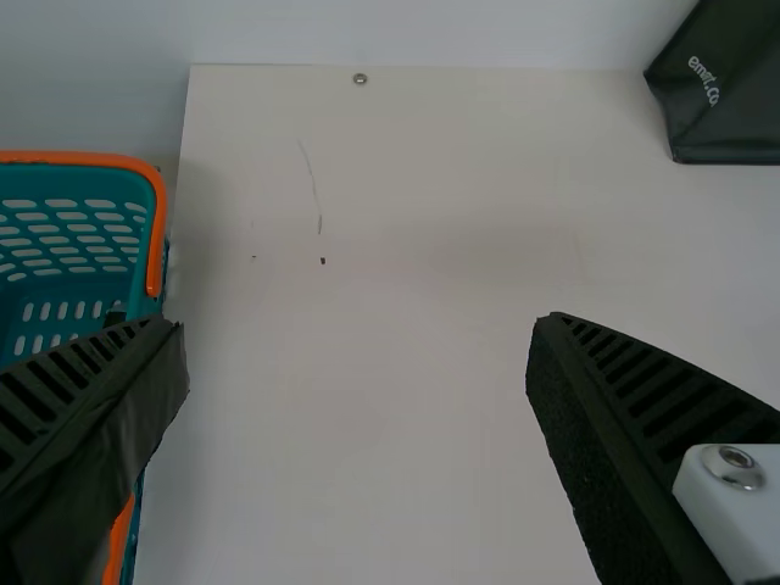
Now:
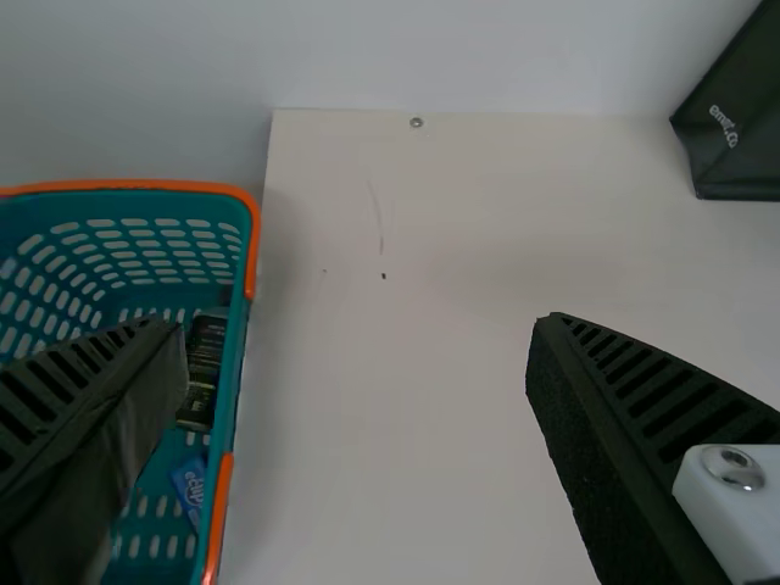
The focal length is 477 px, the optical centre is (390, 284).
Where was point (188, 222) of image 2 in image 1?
[87, 202]
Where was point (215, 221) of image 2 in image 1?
[119, 200]
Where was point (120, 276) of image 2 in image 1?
[17, 266]
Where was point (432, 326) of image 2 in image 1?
[378, 317]
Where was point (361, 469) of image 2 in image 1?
[297, 491]
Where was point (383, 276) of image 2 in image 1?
[322, 260]
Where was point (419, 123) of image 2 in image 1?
[363, 80]
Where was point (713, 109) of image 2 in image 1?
[692, 60]
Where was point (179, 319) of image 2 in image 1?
[96, 314]
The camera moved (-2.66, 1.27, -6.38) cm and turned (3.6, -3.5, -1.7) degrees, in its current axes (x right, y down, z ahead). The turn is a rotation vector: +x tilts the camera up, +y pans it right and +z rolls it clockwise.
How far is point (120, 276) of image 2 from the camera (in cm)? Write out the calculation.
In image 1: (17, 266)
Lens distortion: small
Corrected for the turn = (17, 266) rotated by (-3.6, 3.5, 1.7) degrees = (62, 286)
Shift in x = 62 - 120 = -58 px
Pixels from centre = 62 - 390 = -328 px
Depth = (focal length * move right - pixels from centre * move ahead) / shift = (477 * (-2.66) - (-328) * (-6.38)) / (-58) = (-1268.82 - 2092.64) / (-58) = -3361.46 / (-58) = 58.0 cm
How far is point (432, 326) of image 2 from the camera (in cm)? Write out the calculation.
In image 1: (378, 317)
Lens distortion: small
Corrected for the turn = (378, 317) rotated by (-3.6, 3.5, 1.7) degrees = (406, 347)
Shift in x = 406 - 432 = -26 px
Pixels from centre = 406 - 390 = 16 px
Depth = (focal length * move right - pixels from centre * move ahead) / shift = (477 * (-2.66) - 16 * (-6.38)) / (-26) = (-1268.82 - (-102.08)) / (-26) = -1166.74 / (-26) = 44.9 cm
